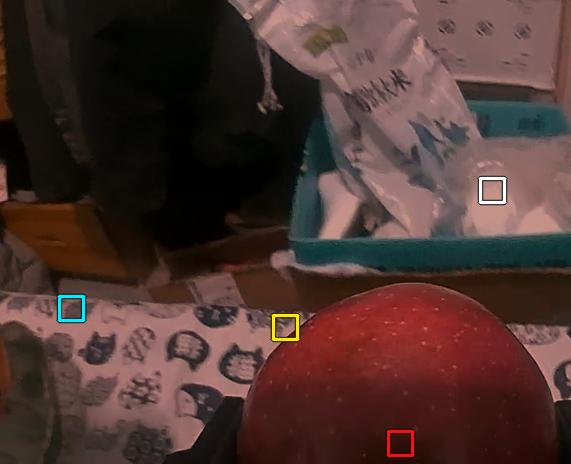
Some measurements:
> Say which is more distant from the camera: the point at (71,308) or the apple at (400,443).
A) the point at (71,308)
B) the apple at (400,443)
A)
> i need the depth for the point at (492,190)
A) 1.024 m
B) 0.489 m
B)
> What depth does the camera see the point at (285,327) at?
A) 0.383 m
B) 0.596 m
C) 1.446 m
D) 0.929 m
A)
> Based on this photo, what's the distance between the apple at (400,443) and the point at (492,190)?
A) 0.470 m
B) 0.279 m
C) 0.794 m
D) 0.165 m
A)
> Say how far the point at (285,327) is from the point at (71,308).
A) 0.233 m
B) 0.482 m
A)
